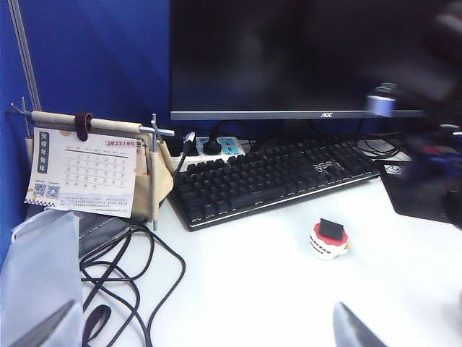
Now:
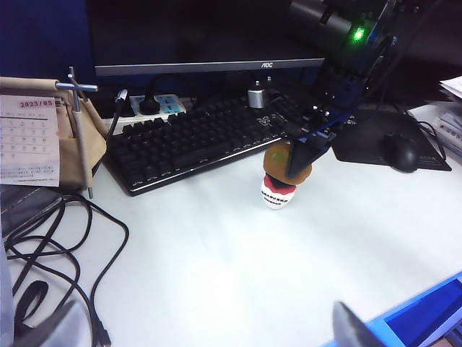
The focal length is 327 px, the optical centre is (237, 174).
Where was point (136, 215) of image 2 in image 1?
[193, 250]
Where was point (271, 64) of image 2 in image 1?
[330, 114]
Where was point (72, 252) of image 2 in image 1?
[134, 281]
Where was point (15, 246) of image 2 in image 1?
[86, 269]
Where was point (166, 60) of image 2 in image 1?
[232, 108]
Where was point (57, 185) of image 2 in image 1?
[128, 216]
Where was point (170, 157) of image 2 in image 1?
[228, 197]
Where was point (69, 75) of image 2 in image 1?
[152, 121]
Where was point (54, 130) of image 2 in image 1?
[132, 167]
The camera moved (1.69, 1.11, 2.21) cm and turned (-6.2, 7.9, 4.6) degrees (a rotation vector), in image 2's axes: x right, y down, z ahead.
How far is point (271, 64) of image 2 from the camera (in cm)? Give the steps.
Same point in image 1: (330, 114)
Lens distortion: small
Without the rotation = (330, 114) rotated by (6.2, -7.9, -4.6) degrees = (278, 73)
Parallax in y = 73 - 64 = 9 px, too small to triangulate
Depth by eye ≈ 63.1 cm
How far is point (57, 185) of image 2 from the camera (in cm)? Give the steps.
Same point in image 1: (128, 216)
Lens distortion: small
Without the rotation = (128, 216) rotated by (6.2, -7.9, -4.6) degrees = (79, 193)
Parallax in x = 79 - 57 = 22 px
Pixels from centre = 79 - 237 = -158 px
Depth = (focal length · move right - pixels from centre · move ahead) / parallax = (327 · 1.69 - (-158) · 2.21) / 22 = (552.63 - (-349.18)) / 22 = 901.81 / 22 = 41.0 cm
